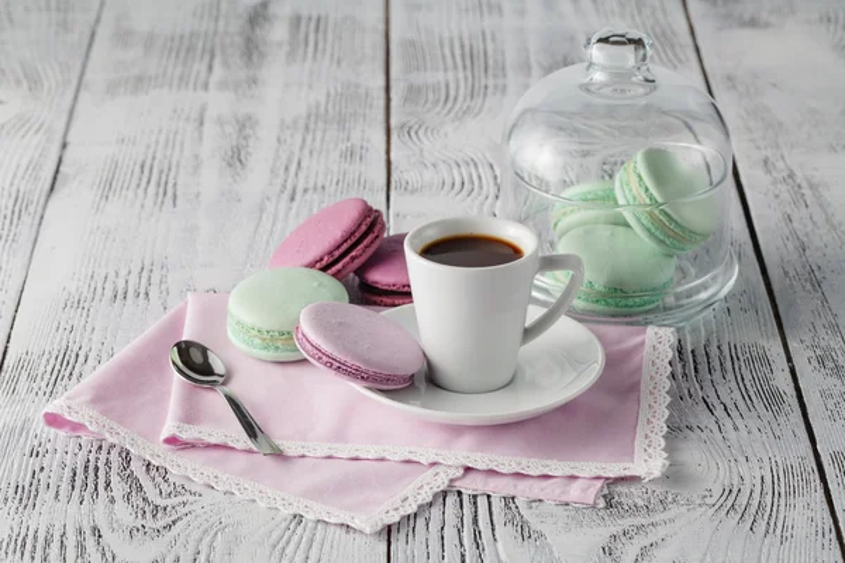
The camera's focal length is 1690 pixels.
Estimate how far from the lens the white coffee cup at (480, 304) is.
Approximately 69.6 centimeters

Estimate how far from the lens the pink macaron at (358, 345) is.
Approximately 70.4 centimeters

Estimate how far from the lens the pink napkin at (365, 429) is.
Approximately 70.9 centimeters

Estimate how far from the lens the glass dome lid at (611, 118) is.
Approximately 85.5 centimeters

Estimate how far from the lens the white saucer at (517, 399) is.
Approximately 71.2 centimeters

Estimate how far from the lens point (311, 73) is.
Approximately 111.1 centimeters

